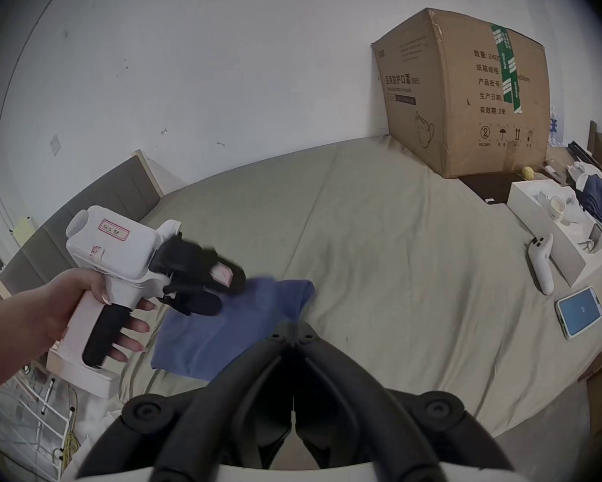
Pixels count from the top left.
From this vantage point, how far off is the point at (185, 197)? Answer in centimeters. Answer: 101.3 cm
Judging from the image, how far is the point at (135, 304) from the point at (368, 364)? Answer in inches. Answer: 11.3 in
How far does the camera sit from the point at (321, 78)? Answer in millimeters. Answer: 842 mm
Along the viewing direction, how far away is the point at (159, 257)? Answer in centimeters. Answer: 17.8 cm
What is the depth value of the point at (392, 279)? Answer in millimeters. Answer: 326 mm
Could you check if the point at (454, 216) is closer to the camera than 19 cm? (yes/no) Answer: No
